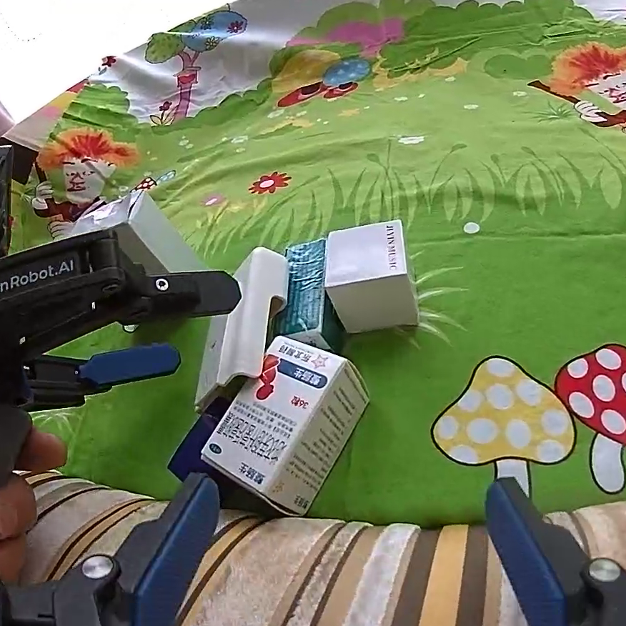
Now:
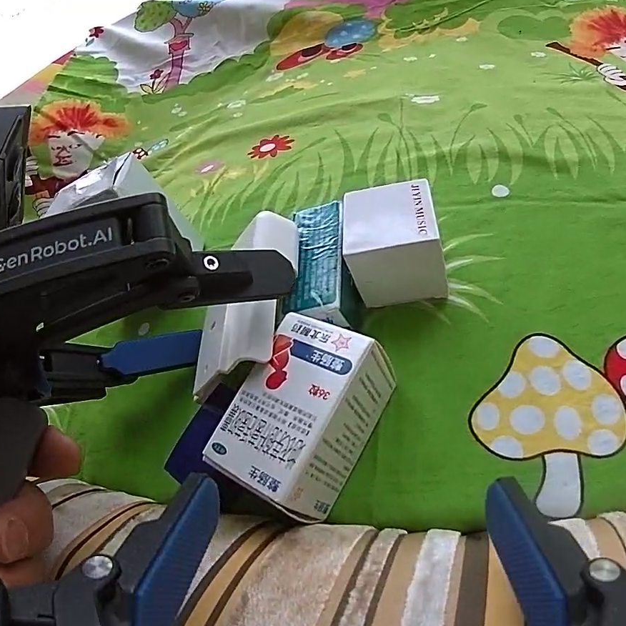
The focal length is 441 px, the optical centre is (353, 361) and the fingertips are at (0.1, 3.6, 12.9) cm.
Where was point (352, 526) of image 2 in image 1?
[326, 519]
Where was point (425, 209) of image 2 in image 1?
[397, 247]
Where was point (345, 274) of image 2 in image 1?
[327, 303]
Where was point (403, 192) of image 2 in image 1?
[379, 232]
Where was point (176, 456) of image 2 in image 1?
[178, 458]
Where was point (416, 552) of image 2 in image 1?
[375, 539]
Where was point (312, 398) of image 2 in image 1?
[293, 407]
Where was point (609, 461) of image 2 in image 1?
[556, 468]
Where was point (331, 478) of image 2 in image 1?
[309, 477]
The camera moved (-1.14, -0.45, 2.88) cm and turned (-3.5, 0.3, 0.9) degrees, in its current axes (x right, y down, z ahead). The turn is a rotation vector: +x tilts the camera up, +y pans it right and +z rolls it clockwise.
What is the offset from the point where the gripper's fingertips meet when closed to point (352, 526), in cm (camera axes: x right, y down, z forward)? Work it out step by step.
Same point in image 1: (326, 519)
Lens distortion: small
Corrected for the turn = (326, 519) rotated by (3.5, -0.3, -0.9) degrees = (326, 490)
Disparity in y = 490 - 526 = -36 px
Pixels from centre = 490 - 361 = 129 px
Depth = (focal length * move down - pixels from centre * move ahead) / disparity = (441 * (-0.45) - 129 * 2.88) / (-36) = (-198.45 - 371.52) / (-36) = -569.97 / (-36) = 15.8 cm
Right of the camera ~ 0.0 cm
Down from the camera ~ 6.2 cm
From the fingertips = (right, down, depth) - fingertips = (0.0, 6.2, 15.8) - (0.1, 3.6, 12.9) = (-0.1, 2.6, 2.9) cm
Between the fingers? no
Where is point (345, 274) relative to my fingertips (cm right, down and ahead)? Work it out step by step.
Same point in image 1: (327, 303)
Lens distortion: small
Corrected for the turn = (327, 303) rotated by (3.5, -0.3, -0.9) degrees = (323, 276)
Disparity in x = 323 - 345 = -22 px
Pixels from centre = 323 - 353 = -30 px
Depth = (focal length * move right - pixels from centre * move ahead) / disparity = (441 * (-1.14) - (-30) * 2.88) / (-22) = (-502.74 - (-86.4)) / (-22) = -416.34 / (-22) = 18.9 cm
Right of the camera = (x - centre x) * depth / focal length = (345 - 353) * 18.9 / 441 = -0.3 cm
Down from the camera = (y - centre y) * depth / focal length = (274 - 361) * 18.9 / 441 = -3.7 cm
From the fingertips = (right, down, depth) - fingertips = (-0.3, -3.7, 18.9) - (0.1, 3.6, 12.9) = (-0.4, -7.3, 6.0) cm
Between the fingers? no
